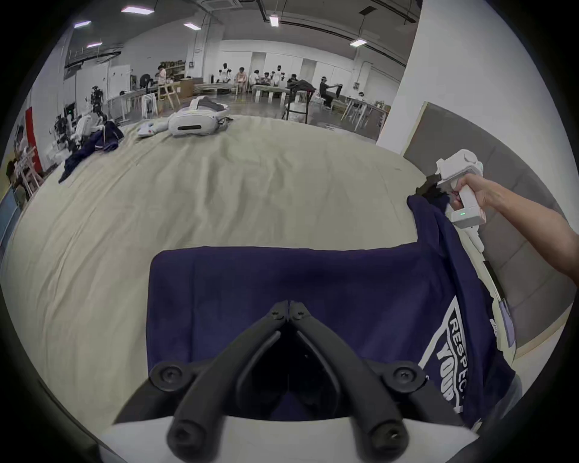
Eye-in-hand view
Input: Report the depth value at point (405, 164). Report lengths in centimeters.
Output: 66.1 centimeters
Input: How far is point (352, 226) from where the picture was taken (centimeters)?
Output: 26.4 centimeters
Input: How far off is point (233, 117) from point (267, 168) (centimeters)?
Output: 50.2 centimeters
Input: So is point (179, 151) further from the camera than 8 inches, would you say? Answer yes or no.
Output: Yes
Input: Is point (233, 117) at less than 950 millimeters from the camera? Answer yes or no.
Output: Yes
